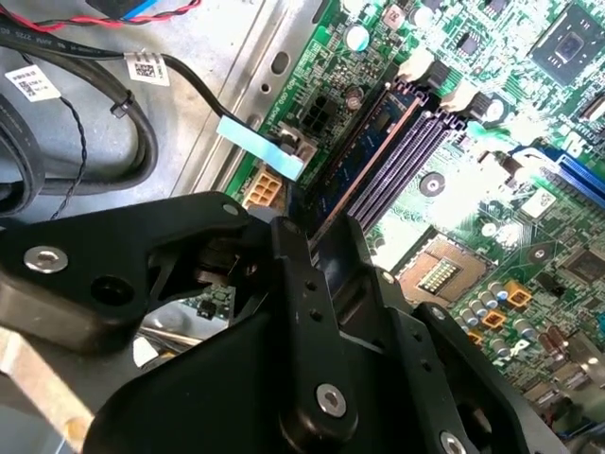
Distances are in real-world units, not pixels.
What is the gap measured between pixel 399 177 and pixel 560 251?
10.3 cm

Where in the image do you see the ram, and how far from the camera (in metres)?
[363,157], 0.133 metres

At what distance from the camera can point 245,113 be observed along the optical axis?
16.3 cm

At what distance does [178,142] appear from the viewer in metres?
0.173

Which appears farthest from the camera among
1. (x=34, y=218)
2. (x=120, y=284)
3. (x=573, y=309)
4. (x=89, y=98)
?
(x=573, y=309)

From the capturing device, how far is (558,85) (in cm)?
15.1

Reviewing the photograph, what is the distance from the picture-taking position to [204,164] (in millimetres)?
177

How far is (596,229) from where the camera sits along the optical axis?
188 millimetres

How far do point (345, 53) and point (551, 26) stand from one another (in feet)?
0.257

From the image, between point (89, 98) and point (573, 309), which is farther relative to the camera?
point (573, 309)

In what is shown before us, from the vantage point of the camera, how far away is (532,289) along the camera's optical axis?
0.207m

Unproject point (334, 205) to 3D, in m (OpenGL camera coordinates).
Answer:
(0.012, 0.008, -0.138)

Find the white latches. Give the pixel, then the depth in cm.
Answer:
[417,67], 13.0 cm

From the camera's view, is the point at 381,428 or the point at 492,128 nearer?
the point at 381,428

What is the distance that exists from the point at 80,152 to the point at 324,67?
0.394ft

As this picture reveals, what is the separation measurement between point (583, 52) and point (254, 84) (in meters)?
0.131

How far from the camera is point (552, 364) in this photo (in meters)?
0.239

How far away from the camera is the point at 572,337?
0.225 metres

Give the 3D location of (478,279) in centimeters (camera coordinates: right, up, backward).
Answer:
(9.5, -2.8, -19.8)
